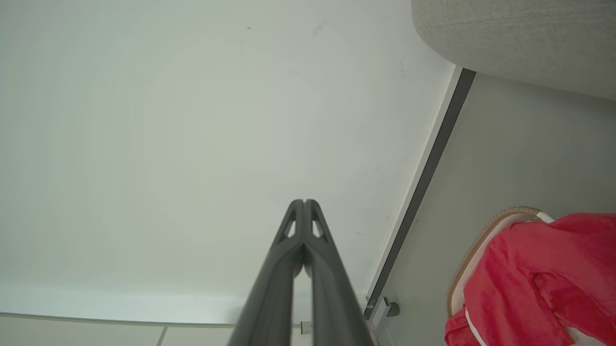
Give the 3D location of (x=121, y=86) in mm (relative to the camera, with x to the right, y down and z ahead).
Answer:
(-461, -260, 574)

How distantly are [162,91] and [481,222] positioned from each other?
2.850 ft

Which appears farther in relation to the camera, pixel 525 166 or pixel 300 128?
pixel 300 128

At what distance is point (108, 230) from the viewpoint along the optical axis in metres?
0.808

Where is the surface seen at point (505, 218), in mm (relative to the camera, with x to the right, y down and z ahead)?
(322, 45, 371)

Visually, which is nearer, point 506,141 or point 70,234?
point 506,141

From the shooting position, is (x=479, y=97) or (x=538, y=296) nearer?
(x=538, y=296)

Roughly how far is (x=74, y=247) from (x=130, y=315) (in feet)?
1.072

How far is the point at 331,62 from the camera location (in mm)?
579

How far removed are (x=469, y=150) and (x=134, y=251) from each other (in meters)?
1.160

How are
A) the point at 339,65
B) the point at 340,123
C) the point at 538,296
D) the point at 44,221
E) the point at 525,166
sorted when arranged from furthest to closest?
1. the point at 44,221
2. the point at 340,123
3. the point at 339,65
4. the point at 525,166
5. the point at 538,296

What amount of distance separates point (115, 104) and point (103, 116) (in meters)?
0.053

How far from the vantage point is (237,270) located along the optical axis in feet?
3.171

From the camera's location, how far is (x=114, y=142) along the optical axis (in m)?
0.646

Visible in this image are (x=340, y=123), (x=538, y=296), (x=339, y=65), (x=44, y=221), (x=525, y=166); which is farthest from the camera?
(x=44, y=221)

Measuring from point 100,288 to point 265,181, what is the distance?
2.940 ft

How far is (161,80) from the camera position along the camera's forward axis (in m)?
0.576

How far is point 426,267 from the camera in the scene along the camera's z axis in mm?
787

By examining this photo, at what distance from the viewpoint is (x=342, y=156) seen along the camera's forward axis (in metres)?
0.722

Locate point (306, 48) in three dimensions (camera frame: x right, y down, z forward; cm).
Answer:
(-0.1, -34.1, 56.0)

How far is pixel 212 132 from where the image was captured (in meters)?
0.657

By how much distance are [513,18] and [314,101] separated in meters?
0.479

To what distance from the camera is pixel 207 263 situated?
93.5 cm
